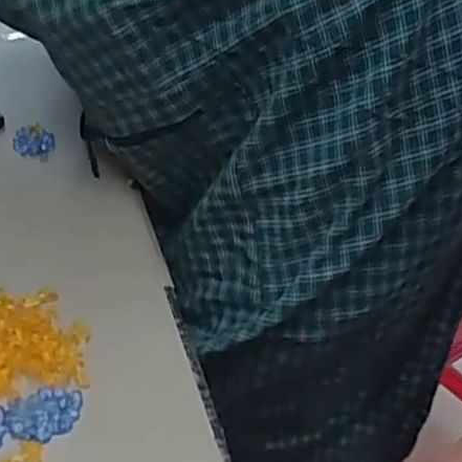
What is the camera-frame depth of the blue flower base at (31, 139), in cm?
58.5
